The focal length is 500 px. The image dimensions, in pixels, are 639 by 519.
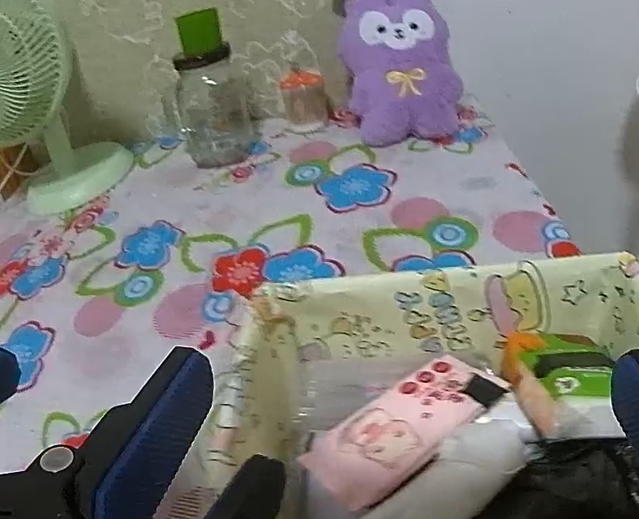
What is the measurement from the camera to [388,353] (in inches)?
9.91

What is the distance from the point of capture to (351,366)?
10.19 inches

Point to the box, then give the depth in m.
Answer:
[439,298], 0.234 m

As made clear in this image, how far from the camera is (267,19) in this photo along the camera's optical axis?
628mm

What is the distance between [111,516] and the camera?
2.86 inches

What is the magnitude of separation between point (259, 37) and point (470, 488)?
63.1cm

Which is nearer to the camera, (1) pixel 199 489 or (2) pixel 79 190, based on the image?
(1) pixel 199 489

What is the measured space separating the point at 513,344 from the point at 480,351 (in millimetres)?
20

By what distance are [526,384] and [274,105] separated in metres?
0.590

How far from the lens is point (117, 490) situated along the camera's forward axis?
0.076m

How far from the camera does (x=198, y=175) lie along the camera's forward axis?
0.594 metres

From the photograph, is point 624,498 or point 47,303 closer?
point 624,498

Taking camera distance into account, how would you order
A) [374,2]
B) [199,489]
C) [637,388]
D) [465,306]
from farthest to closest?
[374,2]
[199,489]
[465,306]
[637,388]

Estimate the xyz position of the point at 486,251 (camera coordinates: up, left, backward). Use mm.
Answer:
(5, -136, -391)

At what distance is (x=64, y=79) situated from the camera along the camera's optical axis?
492 millimetres

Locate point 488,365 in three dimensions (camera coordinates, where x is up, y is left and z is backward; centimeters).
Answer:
(-5.9, -9.0, -25.6)

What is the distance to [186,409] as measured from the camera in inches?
4.14

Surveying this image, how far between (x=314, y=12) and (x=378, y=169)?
26.4cm
